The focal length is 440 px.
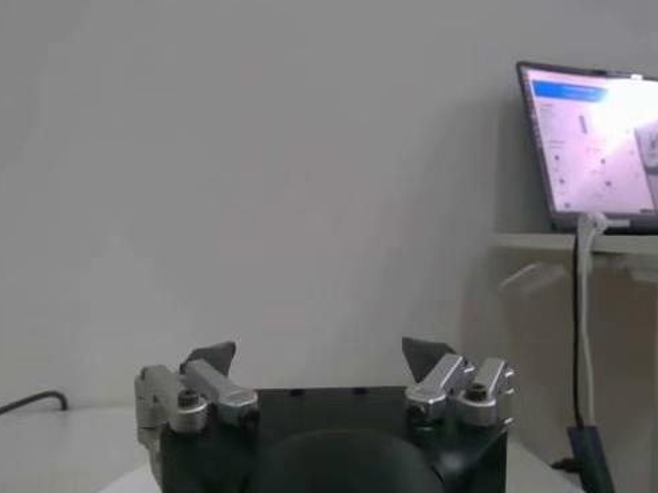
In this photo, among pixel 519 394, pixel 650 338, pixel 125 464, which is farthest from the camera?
pixel 519 394

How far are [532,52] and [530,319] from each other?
42.6 centimetres

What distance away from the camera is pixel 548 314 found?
65.0 cm

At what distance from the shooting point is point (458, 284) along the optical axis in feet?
2.251

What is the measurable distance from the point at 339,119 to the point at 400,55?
137 millimetres

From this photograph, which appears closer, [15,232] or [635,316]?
[15,232]

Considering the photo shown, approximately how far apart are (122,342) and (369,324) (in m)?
0.332

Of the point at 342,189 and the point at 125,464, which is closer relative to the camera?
the point at 125,464

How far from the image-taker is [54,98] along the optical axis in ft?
1.667

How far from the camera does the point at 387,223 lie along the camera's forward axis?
650 millimetres

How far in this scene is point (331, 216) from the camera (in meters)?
0.623

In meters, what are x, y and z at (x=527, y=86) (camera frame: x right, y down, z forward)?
(0.292, -0.236, 0.665)

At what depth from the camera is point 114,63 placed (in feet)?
1.736

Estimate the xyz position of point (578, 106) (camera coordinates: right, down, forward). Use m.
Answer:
(0.374, -0.210, 0.679)

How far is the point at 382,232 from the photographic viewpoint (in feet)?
2.125

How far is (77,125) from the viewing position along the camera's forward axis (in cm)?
51.7

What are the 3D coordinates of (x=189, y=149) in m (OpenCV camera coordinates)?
(-0.179, -0.124, 0.560)

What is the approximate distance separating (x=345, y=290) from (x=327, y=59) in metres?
0.323

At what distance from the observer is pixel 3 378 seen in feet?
1.632

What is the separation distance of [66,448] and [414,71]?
2.131 ft

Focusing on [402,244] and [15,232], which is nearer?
[15,232]

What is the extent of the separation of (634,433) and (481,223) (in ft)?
1.254

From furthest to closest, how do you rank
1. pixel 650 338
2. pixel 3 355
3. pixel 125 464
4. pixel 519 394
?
pixel 519 394 > pixel 650 338 > pixel 3 355 > pixel 125 464
